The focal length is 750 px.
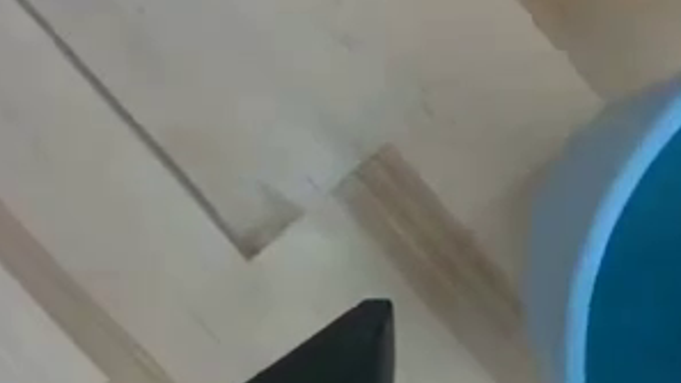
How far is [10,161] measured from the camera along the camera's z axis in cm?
19.0

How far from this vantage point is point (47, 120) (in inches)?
7.43

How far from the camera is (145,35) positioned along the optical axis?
7.25 inches

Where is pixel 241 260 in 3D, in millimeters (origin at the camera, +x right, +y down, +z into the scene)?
(-22, 16, 184)

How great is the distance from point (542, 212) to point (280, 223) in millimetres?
62

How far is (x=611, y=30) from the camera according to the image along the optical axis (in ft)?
0.549

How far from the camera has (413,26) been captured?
0.175 metres

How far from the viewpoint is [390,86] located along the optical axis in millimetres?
176

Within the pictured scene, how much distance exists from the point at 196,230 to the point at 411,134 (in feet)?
0.182

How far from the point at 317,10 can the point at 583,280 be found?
4.45 inches

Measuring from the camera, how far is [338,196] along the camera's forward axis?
0.179 meters

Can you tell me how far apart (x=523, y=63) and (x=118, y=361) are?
11.9 cm

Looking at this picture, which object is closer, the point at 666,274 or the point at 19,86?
the point at 666,274

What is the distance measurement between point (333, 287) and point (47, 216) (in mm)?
68

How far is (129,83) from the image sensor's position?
0.185m

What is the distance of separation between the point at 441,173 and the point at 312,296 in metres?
0.042

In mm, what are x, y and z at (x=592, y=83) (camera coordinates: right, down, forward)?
(59, -26, 169)

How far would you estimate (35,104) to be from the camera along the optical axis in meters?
0.189

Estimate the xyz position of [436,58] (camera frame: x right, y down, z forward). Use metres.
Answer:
(0.023, -0.031, 0.174)
